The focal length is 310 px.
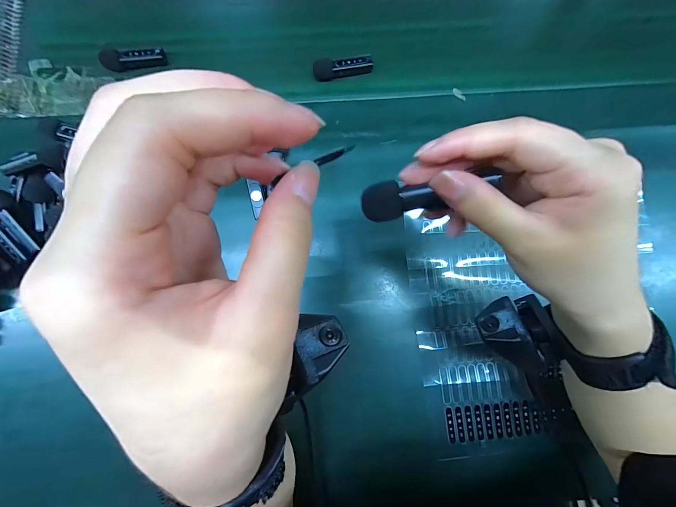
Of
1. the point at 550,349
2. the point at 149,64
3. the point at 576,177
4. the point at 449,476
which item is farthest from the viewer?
the point at 149,64

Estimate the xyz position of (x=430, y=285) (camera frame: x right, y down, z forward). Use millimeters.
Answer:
(91, 31, 310)

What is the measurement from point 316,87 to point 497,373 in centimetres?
35.6

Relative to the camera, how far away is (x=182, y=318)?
0.230 ft

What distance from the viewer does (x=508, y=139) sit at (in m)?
0.120

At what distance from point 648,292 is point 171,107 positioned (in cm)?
43.3

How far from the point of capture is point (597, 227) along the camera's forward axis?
122 mm

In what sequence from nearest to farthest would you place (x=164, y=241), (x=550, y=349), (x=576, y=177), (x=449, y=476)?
(x=164, y=241), (x=576, y=177), (x=550, y=349), (x=449, y=476)

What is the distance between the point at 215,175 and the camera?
102mm

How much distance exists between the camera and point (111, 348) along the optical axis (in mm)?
62

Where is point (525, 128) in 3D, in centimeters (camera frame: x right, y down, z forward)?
(7.1, -4.7, 11.8)

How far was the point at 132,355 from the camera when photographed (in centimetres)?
6.4

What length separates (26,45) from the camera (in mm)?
346

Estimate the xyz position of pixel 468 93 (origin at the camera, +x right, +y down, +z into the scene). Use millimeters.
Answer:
(139, -171, 335)

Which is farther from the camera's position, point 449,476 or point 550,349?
point 449,476

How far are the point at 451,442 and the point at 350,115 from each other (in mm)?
334

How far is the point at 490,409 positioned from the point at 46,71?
1.916 feet

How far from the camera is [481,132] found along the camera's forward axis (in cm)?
12.4

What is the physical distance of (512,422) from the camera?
0.969ft

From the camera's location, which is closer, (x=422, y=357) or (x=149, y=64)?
(x=422, y=357)

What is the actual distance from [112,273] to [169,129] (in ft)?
0.098

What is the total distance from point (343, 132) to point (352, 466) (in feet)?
1.060
